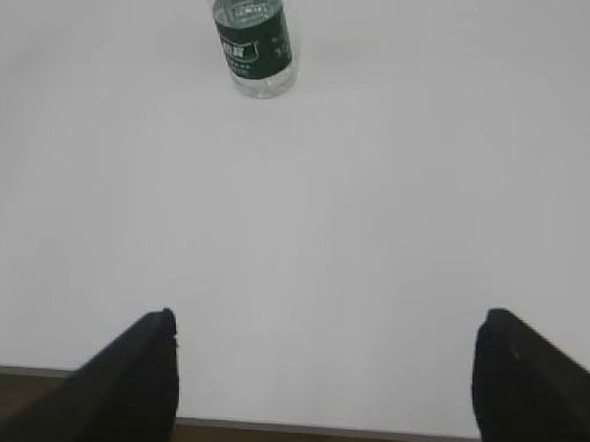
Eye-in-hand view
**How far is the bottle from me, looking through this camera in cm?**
46.3

